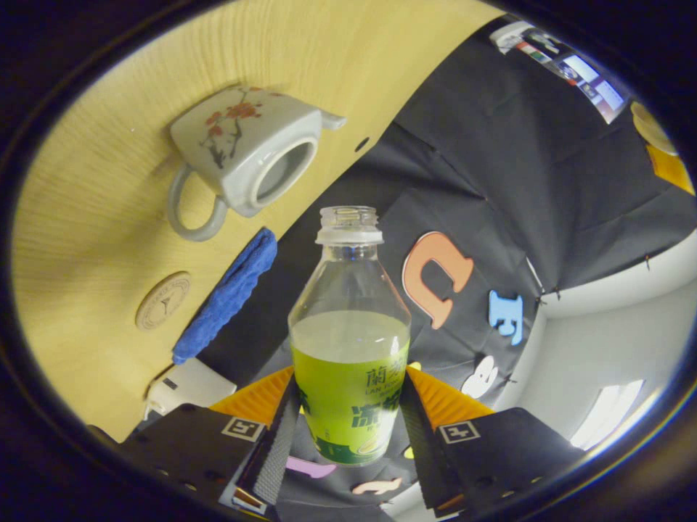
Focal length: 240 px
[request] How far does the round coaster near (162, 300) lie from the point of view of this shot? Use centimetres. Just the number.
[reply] 22.3
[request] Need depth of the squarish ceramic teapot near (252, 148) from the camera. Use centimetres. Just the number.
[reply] 8.4
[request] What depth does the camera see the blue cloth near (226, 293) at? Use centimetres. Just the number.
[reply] 41.7
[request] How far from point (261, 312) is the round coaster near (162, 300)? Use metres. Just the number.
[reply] 0.363
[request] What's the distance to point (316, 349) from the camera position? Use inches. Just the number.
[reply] 3.6
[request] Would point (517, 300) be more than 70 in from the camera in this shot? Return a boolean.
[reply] False
